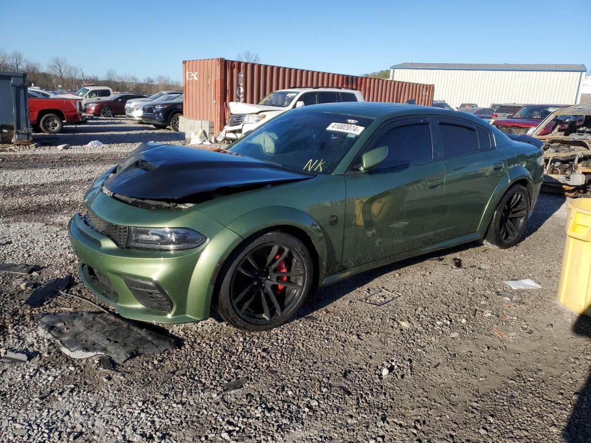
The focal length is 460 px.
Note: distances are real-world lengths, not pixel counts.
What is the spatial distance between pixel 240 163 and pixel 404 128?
1575 millimetres

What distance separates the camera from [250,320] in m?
3.23

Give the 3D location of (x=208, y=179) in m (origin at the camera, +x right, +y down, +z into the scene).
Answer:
(-0.60, -0.29, 3.19)

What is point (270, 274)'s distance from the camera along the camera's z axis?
3256 mm

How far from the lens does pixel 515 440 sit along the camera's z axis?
2.40 metres

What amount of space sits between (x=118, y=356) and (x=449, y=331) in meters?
2.36

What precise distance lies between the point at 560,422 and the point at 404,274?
2107 mm

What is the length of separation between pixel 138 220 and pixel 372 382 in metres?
1.79

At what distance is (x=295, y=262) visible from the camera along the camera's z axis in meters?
3.38

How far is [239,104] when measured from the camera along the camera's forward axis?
12.9 meters

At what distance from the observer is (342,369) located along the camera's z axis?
9.69ft

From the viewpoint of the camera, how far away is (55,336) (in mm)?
3080

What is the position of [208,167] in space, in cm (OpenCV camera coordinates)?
(-63, -39, 335)

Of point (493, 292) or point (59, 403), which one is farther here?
point (493, 292)

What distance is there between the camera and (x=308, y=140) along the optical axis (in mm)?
4016

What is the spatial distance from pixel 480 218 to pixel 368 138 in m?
1.81

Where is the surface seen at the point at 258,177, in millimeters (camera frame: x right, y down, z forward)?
(-264, -317, 3326)

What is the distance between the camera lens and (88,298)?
3.66 metres

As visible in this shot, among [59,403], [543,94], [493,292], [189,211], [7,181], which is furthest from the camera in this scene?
[543,94]

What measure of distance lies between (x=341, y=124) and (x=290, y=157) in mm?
545

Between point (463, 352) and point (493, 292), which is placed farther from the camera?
point (493, 292)

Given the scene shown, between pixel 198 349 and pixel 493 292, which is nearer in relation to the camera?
pixel 198 349

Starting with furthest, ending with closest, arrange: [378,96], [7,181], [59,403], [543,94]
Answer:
1. [543,94]
2. [378,96]
3. [7,181]
4. [59,403]
